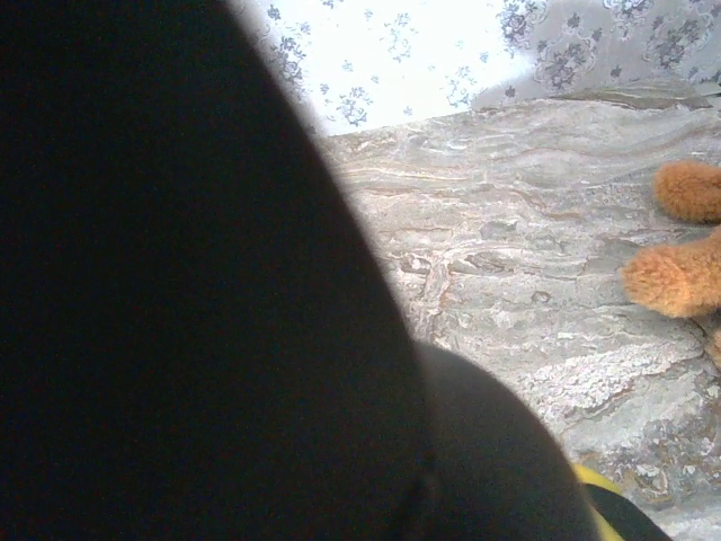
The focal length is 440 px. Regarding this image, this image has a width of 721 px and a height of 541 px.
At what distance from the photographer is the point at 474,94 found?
0.492m

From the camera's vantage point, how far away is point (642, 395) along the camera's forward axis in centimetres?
28.4

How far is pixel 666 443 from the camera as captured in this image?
0.870ft

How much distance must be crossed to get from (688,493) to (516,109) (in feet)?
1.293

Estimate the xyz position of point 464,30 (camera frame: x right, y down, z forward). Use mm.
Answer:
(103, -241, 439)

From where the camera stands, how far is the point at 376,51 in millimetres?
450

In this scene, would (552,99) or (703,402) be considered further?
(552,99)

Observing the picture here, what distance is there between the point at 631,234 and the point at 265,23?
386 millimetres

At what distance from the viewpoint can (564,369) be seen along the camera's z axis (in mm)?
304

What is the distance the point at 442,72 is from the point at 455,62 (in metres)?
0.017

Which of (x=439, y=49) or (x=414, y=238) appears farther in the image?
(x=439, y=49)

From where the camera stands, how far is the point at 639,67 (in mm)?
479

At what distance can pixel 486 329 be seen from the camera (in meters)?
0.334

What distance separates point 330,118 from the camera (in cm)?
50.6

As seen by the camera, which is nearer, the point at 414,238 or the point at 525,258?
the point at 525,258

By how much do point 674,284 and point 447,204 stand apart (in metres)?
0.198

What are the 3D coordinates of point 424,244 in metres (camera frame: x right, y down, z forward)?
(0.056, -0.024, 0.396)

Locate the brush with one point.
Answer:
(168, 282)
